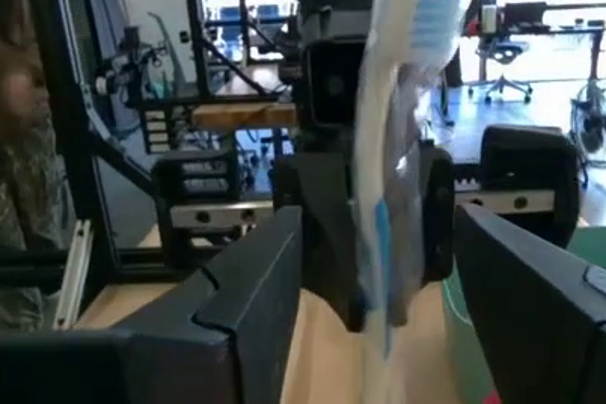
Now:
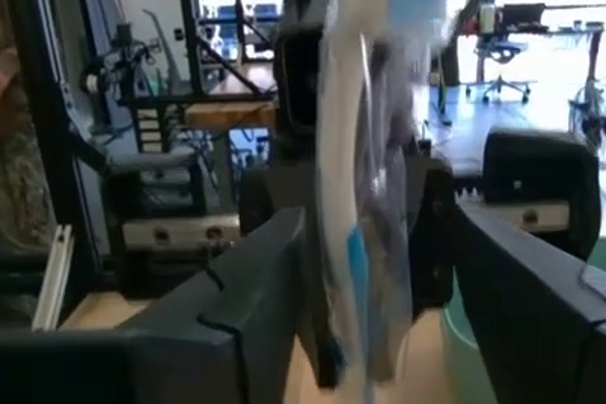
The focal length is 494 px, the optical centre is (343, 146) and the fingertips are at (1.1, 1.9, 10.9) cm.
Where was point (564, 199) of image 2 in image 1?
[551, 188]
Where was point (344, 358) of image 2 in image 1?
[370, 306]
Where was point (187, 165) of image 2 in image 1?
[224, 156]
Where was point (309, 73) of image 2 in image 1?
[330, 78]
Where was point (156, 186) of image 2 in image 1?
[196, 175]
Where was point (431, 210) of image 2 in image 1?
[436, 195]
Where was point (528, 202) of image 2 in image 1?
[519, 190]
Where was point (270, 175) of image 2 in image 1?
[298, 164]
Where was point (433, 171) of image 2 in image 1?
[438, 160]
